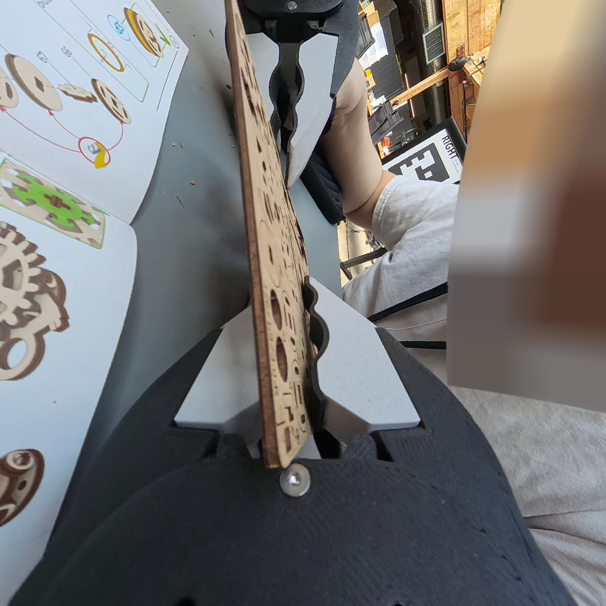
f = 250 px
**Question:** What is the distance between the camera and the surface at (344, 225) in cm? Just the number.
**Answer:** 360.9

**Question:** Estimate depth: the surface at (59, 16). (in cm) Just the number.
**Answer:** 10.1

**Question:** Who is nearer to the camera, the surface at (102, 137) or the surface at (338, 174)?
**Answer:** surface at (102, 137)

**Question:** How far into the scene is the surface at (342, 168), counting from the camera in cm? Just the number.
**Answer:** 36.6

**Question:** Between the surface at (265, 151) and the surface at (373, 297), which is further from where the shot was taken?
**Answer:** surface at (373, 297)

